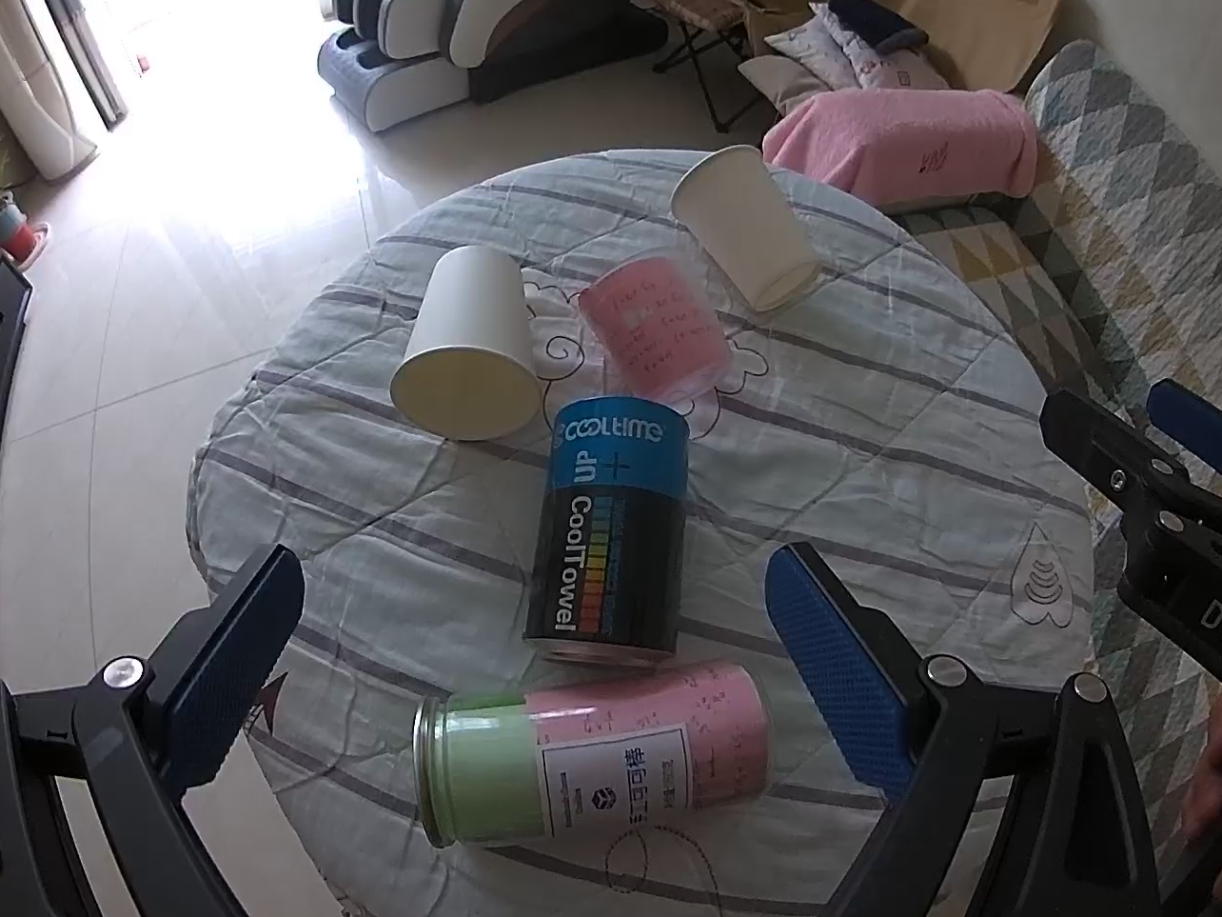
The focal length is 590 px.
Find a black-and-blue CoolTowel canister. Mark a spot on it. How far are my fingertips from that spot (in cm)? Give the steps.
Where the fingertips would meet: pixel (529, 535), depth ≈ 13.1 cm
Black-and-blue CoolTowel canister: pixel (603, 604), depth ≈ 20.8 cm
Forward = object depth - fingertip depth = 20.8 - 13.1 = 7.7 cm
Right of the fingertips ≈ 2.8 cm
Down from the fingertips ≈ 4.8 cm
Straight-line distance = sqrt(forward^2 + right^2 + down^2) = sqrt(7.7^2 + 2.8^2 + 4.8^2) = 9.5 cm
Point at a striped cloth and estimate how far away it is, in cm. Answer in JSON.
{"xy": [874, 428], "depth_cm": 30.5}
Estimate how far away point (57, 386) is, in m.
1.18
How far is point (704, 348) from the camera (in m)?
0.28
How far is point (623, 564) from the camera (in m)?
0.22
